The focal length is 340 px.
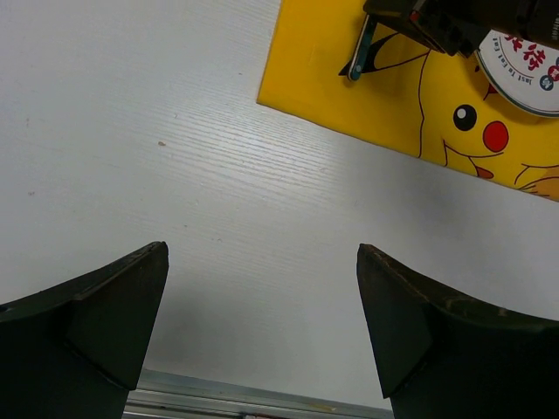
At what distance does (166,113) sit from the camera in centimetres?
32.0

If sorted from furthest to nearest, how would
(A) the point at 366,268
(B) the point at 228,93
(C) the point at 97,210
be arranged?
(B) the point at 228,93
(C) the point at 97,210
(A) the point at 366,268

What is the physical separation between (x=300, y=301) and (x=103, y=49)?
0.988 feet

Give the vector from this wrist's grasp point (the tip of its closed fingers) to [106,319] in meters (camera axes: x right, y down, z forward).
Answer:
(-0.042, 0.013, -0.054)

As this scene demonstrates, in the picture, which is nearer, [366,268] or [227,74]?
[366,268]

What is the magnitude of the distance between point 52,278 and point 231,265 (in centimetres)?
15.9

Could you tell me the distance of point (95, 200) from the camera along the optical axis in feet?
1.014

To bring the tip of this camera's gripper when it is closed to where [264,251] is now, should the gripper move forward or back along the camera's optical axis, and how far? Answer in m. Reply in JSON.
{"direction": "forward", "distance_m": 0.187}

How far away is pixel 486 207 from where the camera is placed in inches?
14.96

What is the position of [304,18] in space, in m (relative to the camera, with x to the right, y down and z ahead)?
(0.032, -0.195, 0.341)

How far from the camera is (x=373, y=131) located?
13.98 inches

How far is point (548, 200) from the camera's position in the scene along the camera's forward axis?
395mm

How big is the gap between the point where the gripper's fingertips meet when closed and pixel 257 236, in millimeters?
186

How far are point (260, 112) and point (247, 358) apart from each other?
0.241 m

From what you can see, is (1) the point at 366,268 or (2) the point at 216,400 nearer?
(1) the point at 366,268

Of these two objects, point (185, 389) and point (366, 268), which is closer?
point (366, 268)

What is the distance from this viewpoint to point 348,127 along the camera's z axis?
0.350m

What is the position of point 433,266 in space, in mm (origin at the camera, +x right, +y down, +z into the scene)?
(174, 58, 369)

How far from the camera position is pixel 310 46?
34.3cm

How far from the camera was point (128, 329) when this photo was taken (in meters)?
0.110

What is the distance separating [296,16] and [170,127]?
0.168m

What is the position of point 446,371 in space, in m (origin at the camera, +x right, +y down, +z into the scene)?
(0.037, 0.033, 0.072)

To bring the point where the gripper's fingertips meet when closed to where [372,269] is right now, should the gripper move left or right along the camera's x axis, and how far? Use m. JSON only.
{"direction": "right", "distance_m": 0.042}

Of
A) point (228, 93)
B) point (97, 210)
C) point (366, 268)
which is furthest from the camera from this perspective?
point (228, 93)

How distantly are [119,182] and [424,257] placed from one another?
318 millimetres

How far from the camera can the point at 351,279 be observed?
353mm

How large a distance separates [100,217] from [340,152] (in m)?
0.239
